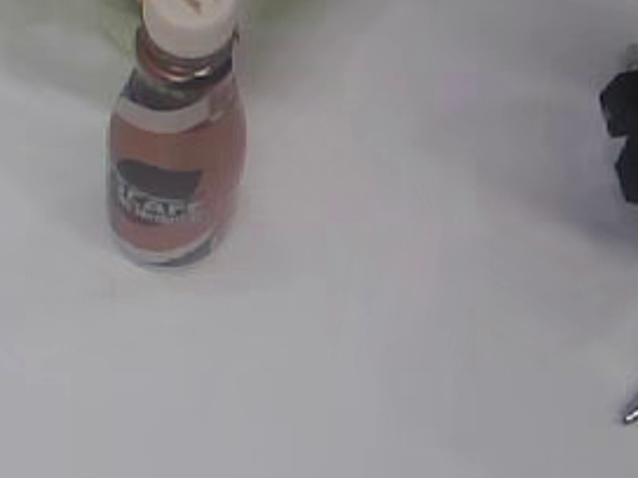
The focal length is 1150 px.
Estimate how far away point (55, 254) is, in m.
0.528
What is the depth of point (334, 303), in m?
0.526
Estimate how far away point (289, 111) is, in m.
0.566
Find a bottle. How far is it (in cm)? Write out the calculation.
Position in the image: (179, 113)
Opposite edges: (116, 111), (242, 111)
Apparent span = 242 − 116 = 126 px
Physical span ≈ 4.9 cm
Distance = focal length × physical span / apparent span = 1150 × 4.9 / 126 = 44.7 cm
